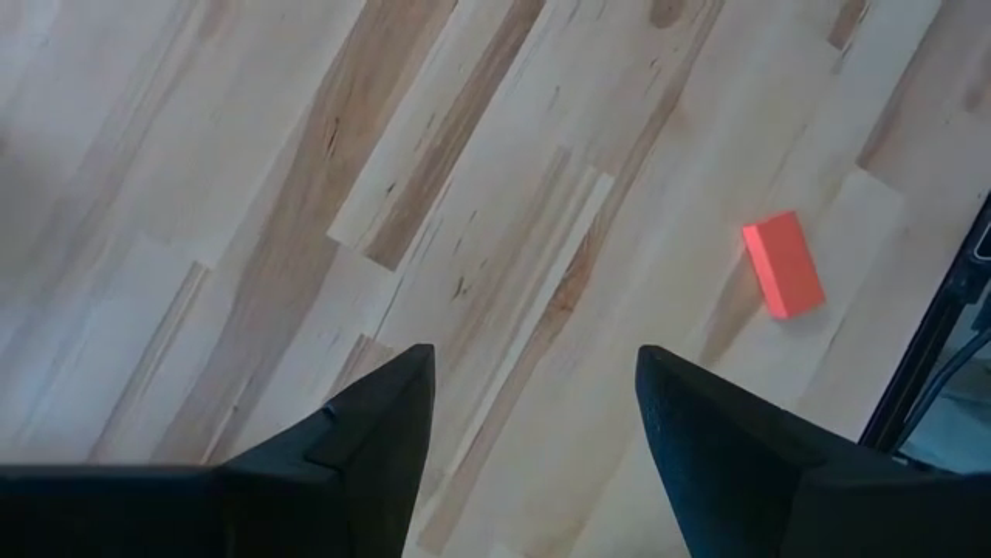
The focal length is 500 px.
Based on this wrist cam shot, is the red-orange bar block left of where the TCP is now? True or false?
false
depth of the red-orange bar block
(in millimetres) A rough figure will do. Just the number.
302
